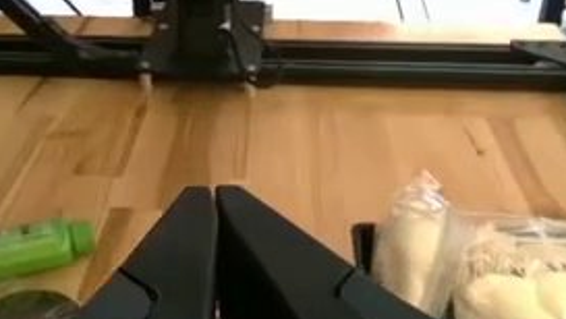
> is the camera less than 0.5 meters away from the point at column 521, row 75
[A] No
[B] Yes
[A]
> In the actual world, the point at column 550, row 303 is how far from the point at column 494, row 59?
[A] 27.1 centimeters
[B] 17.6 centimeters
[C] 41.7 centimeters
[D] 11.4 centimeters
[C]
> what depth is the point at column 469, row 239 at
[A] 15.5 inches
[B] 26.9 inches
[A]
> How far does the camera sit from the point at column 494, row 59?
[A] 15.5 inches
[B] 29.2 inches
[B]
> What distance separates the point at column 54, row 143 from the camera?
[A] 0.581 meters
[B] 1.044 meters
[A]
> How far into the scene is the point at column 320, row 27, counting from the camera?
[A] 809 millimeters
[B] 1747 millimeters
[A]
